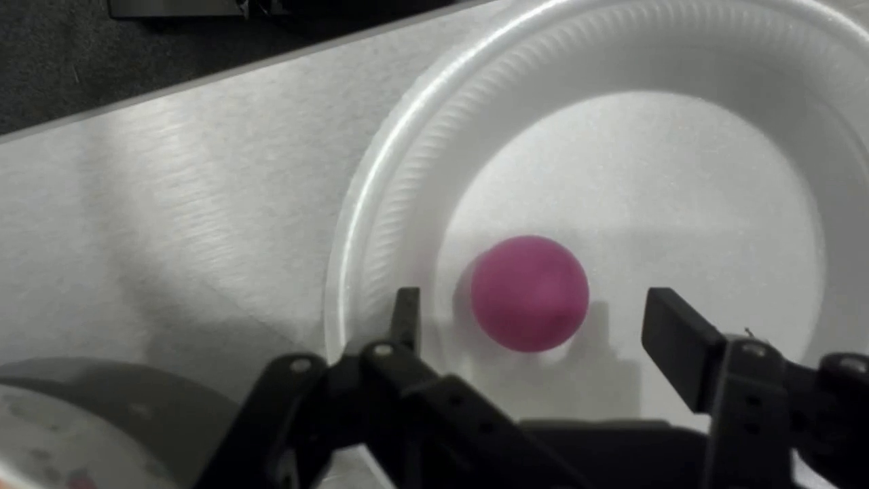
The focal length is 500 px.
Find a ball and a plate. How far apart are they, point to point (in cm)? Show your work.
Ball: pixel (529, 293), depth ~ 17.0 cm
Plate: pixel (644, 149), depth ~ 18.8 cm
Gap in the image plane ~ 7.0 cm
Depth gap = 18.8 - 17.0 = 1.8 cm
Total distance = sqrt(gap in the image plane**2 + depth gap**2) = sqrt(7.0**2 + 1.8**2) = 7.2 cm
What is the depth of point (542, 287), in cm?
17.0
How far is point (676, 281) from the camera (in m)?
0.20
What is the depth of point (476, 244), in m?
0.19
